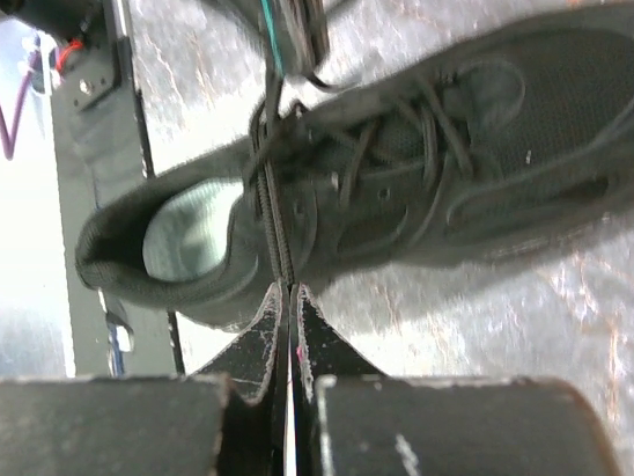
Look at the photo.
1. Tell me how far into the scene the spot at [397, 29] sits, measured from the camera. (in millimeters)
Close to 270 millimeters.
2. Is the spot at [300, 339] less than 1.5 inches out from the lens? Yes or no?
no
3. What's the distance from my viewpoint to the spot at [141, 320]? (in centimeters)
34.3 centimeters or so.
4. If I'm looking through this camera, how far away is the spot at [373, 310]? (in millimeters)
255 millimeters.
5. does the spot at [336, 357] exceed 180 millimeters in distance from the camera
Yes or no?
no
